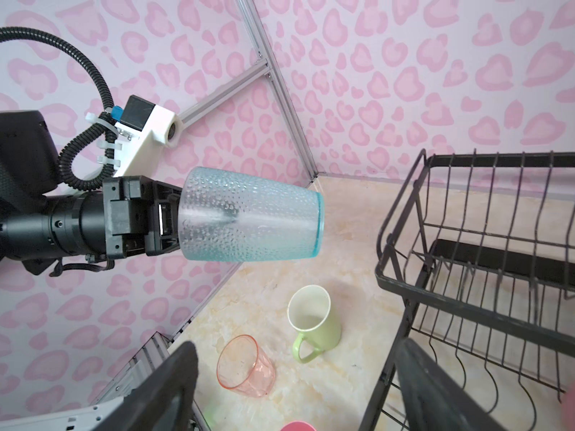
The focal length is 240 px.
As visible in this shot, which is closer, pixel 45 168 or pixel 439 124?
pixel 45 168

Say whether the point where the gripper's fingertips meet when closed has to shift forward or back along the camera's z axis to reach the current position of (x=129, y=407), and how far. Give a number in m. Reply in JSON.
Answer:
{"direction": "back", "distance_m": 0.030}

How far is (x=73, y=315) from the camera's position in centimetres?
56.7

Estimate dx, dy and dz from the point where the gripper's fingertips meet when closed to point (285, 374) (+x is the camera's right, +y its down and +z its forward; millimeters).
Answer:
(-4, 237, 370)

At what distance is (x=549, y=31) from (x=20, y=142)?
694mm

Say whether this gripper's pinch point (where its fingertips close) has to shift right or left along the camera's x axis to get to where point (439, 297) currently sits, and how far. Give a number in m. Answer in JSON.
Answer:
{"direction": "right", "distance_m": 0.129}

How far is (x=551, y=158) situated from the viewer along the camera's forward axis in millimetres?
256

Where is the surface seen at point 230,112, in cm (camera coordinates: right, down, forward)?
(-16.8, -28.9, 73.0)

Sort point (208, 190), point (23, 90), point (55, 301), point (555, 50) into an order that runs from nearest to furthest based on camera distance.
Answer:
point (208, 190) < point (555, 50) < point (23, 90) < point (55, 301)

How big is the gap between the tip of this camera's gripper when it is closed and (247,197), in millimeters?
123

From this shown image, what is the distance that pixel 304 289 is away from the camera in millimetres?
458

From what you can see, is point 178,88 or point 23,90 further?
point 178,88

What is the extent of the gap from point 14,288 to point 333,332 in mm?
634

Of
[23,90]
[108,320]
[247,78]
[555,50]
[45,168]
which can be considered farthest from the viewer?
[247,78]

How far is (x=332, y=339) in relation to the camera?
0.44 m

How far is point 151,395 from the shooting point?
2.67 inches

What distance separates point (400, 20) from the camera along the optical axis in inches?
19.46

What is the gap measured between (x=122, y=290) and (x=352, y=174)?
0.76 metres

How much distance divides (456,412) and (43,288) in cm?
73.5

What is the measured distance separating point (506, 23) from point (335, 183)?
20.69 inches

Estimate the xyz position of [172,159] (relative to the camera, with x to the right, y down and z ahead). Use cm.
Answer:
(-30.5, -13.9, 65.4)

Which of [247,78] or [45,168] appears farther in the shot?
[247,78]

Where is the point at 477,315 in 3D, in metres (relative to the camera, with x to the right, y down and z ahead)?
(0.152, 0.075, 0.188)

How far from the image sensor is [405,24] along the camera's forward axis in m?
0.49

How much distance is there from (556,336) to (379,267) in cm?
12.7

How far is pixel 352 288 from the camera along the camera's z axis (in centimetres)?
53.0

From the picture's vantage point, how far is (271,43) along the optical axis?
0.73 meters
